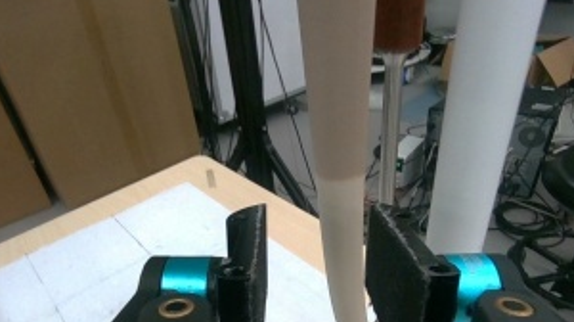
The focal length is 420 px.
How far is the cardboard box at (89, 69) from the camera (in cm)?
179.4
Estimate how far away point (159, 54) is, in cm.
189.5
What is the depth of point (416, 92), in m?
2.63
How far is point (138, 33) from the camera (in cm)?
180.2
